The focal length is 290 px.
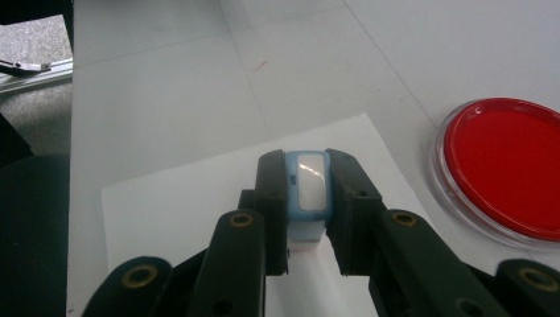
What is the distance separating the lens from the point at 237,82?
18.0 cm

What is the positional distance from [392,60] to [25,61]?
148.0 cm

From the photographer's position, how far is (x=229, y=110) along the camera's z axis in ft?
0.56

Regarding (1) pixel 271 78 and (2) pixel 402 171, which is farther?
(1) pixel 271 78

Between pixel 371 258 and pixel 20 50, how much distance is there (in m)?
1.61

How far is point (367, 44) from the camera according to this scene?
196 millimetres

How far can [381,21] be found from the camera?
0.682ft

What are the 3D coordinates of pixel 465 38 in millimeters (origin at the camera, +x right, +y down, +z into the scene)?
(131, -84, 199)

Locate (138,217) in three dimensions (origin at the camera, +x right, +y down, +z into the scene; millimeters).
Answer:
(-68, 28, 138)

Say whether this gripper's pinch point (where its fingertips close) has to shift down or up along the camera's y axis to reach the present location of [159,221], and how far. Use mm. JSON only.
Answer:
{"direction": "down", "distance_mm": 22}

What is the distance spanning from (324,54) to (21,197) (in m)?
0.26

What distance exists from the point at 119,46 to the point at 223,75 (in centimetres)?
8.0

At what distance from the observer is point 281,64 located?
0.616 feet

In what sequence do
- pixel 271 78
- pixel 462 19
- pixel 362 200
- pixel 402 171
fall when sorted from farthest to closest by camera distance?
pixel 462 19 → pixel 271 78 → pixel 402 171 → pixel 362 200

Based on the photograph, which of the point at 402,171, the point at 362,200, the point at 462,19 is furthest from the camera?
the point at 462,19

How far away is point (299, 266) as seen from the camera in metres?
0.13

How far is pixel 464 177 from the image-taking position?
13.2cm

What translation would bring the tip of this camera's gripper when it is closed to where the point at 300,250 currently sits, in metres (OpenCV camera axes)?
(0.001, 0.033, 0.018)

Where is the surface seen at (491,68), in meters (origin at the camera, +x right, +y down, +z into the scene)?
(0.139, -0.059, 0.185)

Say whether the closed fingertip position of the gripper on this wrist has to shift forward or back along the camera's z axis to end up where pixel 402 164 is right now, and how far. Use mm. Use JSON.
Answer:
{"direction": "forward", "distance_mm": 39}

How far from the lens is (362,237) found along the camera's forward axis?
0.249ft

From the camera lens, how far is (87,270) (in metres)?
0.13

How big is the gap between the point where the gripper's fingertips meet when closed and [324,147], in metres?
0.05

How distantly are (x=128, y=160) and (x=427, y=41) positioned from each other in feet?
0.68

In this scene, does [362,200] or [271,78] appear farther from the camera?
[271,78]

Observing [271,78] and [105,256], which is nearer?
[105,256]

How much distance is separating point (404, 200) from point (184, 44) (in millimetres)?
171
